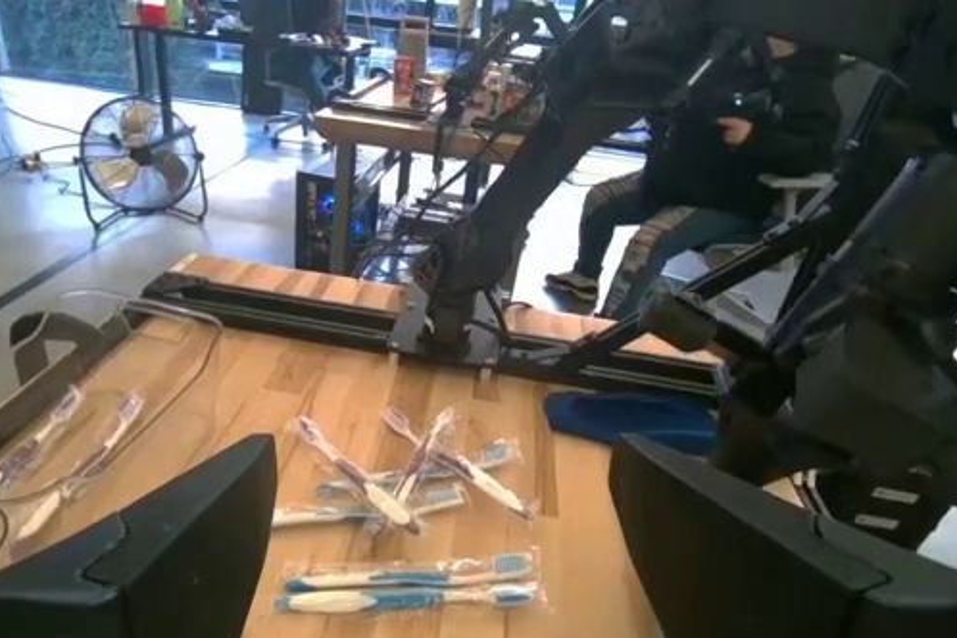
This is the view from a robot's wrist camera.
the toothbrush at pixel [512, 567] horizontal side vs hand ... right
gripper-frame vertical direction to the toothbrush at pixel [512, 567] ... down
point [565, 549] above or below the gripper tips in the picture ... below
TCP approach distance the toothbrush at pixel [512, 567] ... 298 mm
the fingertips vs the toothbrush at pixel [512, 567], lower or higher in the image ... higher
